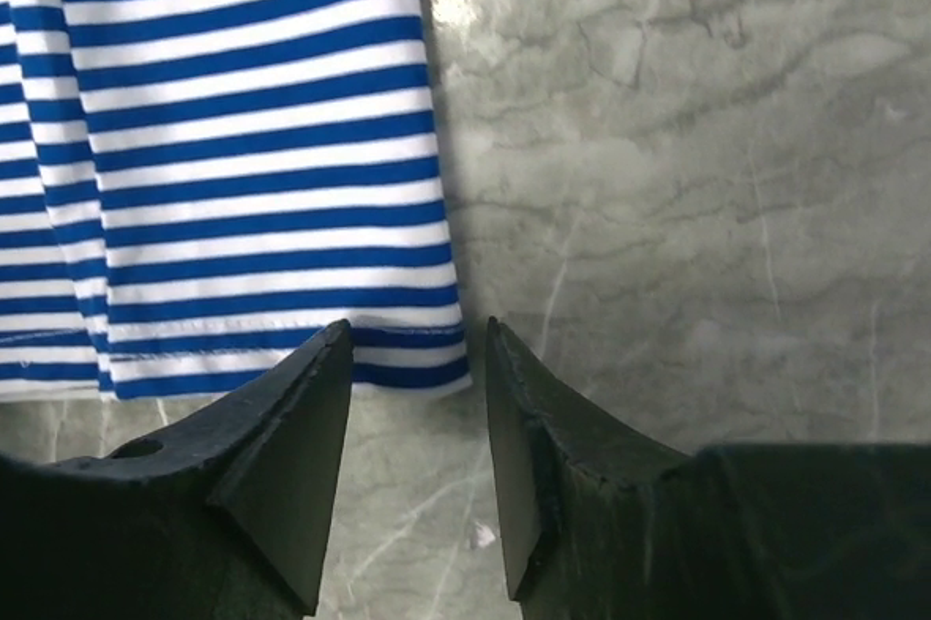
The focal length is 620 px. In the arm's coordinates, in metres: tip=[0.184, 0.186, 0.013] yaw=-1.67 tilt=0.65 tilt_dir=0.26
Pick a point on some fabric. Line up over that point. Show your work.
Fabric: at (182, 172)
Spot straight below the gripper: (416, 340)
Offset right in the picture ≈ -0.059 m
Offset up in the picture ≈ 0.039 m
Picture right, in the arm's axes = (cos(yaw), sin(yaw)) = (cos(-1.67), sin(-1.67)) = (-0.099, -0.995)
Picture up, in the arm's axes = (-sin(yaw), cos(yaw)) = (0.995, -0.099)
Move = offset right × picture right + offset up × picture up = -0.059 × (-0.099, -0.995) + 0.039 × (0.995, -0.099) = (0.045, 0.055) m
Goal = tip + move = (0.184, 0.186) + (0.045, 0.055) = (0.229, 0.241) m
Length of the move = √(0.045² + 0.055²) = 0.071 m
Lined up before the move (within 0.02 m)? 0.071 ≥ 0.02, so no
